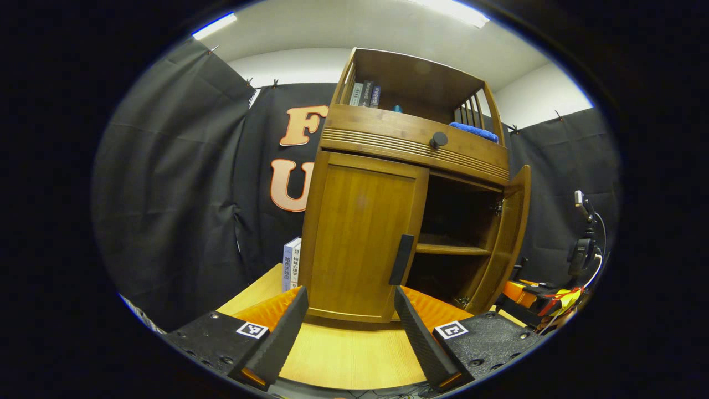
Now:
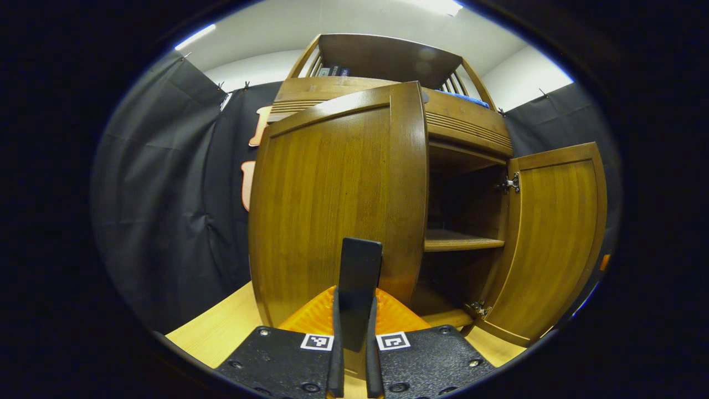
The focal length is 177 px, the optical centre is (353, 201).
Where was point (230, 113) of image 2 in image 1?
[259, 109]
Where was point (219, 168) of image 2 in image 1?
[248, 163]
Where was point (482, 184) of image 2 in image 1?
[480, 203]
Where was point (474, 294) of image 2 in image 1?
[462, 291]
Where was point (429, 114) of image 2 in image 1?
[444, 152]
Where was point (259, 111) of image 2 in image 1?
[289, 111]
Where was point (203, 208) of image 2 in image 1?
[231, 199]
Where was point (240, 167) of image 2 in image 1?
[270, 163]
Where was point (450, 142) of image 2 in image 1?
[456, 175]
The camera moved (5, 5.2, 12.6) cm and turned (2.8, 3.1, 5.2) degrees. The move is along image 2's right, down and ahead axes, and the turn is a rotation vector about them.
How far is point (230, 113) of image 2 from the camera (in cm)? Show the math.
Same point in image 1: (259, 109)
Lens distortion: too large to triangulate
Depth: about 82.3 cm
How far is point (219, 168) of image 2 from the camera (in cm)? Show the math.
Same point in image 1: (248, 163)
Lens distortion: too large to triangulate
Depth: about 80.6 cm
